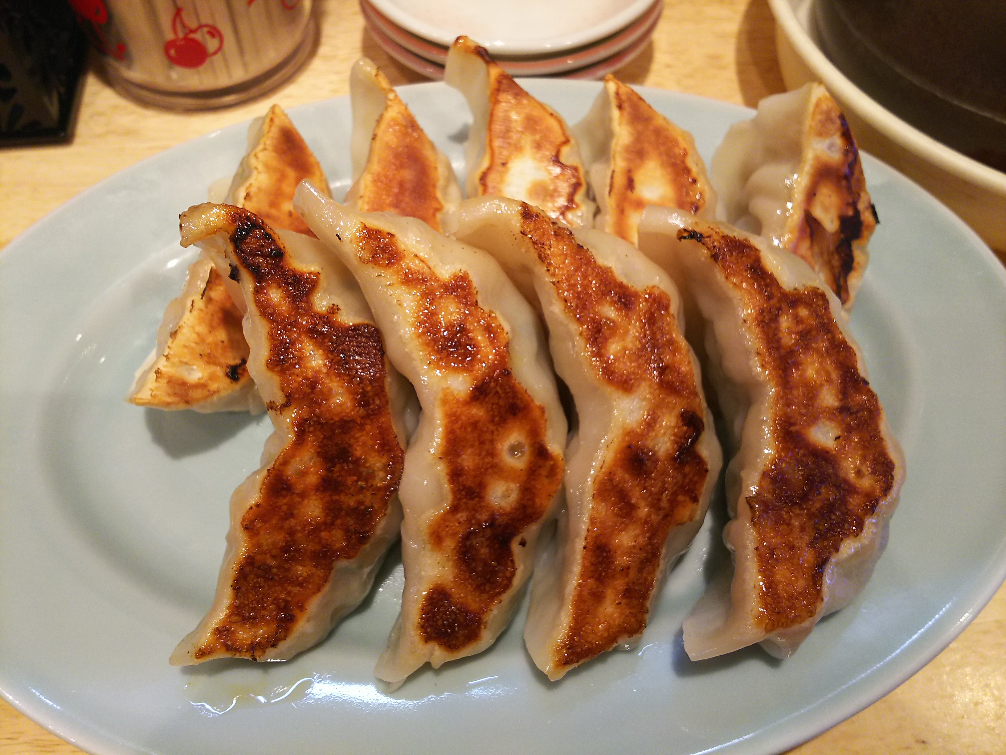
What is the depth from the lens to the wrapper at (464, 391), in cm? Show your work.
Opposite edges: (308, 184), (394, 684)
Real size across the line of sight ≈ 10.7 cm
Size in pixels = √((394 − 308)² + (684 − 184)²) = 507 px
Focal length ≈ 750 px
Depth = focal length × real size / size in pixels = 750 × 10.7 / 507 = 15.8 cm
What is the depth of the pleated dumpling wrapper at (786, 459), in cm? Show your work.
Opposite edges: (728, 223), (778, 656)
Real size across the line of sight ≈ 9.1 cm
Size in pixels = √((778 − 728)² + (656 − 223)²) = 436 px
Depth = focal length × real size / size in pixels = 750 × 9.1 / 436 = 15.7 cm
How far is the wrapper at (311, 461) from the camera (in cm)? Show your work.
Opposite edges: (297, 232), (288, 659)
Real size across the line of sight ≈ 8.9 cm
Size in pixels = √((297 − 288)² + (659 − 232)²) = 427 px
Depth = focal length × real size / size in pixels = 750 × 8.9 / 427 = 15.6 cm
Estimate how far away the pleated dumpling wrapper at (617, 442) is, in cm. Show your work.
Opposite edges: (505, 195), (587, 660)
Real size across the line of sight ≈ 9.9 cm
Size in pixels = √((587 − 505)² + (660 − 195)²) = 472 px
Depth = focal length × real size / size in pixels = 750 × 9.9 / 472 = 15.7 cm
